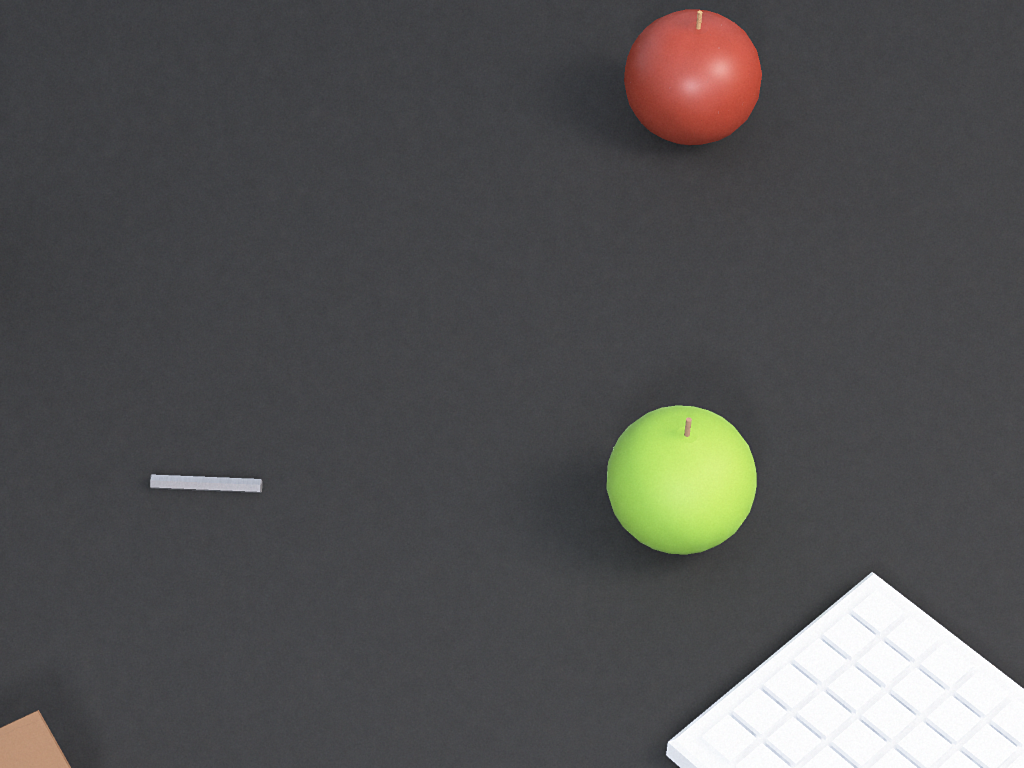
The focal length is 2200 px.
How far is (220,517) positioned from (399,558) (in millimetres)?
85

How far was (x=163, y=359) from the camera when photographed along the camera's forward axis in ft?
3.477

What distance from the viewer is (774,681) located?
3.027 feet

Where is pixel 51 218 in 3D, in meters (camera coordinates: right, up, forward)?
(-0.235, 0.085, 1.123)

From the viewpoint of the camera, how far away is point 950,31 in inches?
48.87

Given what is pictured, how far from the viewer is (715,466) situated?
3.112 ft

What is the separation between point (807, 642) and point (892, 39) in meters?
0.433

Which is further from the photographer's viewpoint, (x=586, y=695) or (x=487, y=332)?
(x=487, y=332)

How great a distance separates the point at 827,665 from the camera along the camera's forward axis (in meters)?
0.929

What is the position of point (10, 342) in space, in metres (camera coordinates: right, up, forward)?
(-0.243, 0.020, 1.065)

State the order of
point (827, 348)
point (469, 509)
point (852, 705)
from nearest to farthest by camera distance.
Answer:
point (852, 705) < point (469, 509) < point (827, 348)

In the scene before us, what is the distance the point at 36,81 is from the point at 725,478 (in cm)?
47.4

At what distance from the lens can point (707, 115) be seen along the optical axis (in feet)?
3.711

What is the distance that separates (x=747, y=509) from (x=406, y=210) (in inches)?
10.70

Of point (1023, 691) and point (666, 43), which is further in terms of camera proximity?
point (666, 43)

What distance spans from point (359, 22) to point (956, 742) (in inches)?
21.69

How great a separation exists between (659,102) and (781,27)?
0.470 feet

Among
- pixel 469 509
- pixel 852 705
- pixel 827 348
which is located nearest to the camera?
pixel 852 705

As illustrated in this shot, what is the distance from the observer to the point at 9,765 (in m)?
0.860

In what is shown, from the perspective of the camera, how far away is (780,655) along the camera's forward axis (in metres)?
0.935

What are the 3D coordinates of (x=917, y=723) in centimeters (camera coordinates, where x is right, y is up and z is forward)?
(16.9, -14.1, 91.4)

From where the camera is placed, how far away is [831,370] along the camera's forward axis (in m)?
1.065

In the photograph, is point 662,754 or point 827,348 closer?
point 662,754
